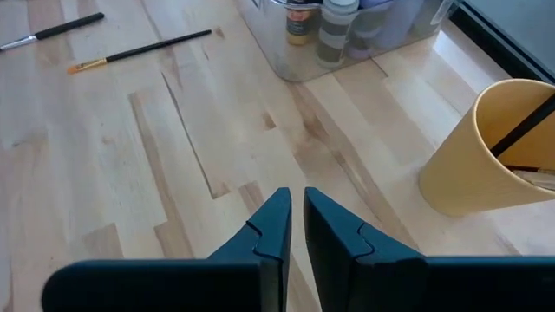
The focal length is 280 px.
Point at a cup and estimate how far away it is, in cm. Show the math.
Pixel: (469, 185)
Edge pixels: (486, 88), (486, 210)
Size in pixels = 210 - 88 = 122 px
True size ≈ 8.8 cm
Distance = focal length × true size / size in pixels = 280 × 8.8 / 122 = 20.2 cm
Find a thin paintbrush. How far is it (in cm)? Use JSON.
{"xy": [88, 65], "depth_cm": 33.1}
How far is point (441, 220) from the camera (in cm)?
25.3
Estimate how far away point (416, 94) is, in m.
0.313
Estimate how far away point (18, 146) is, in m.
0.285
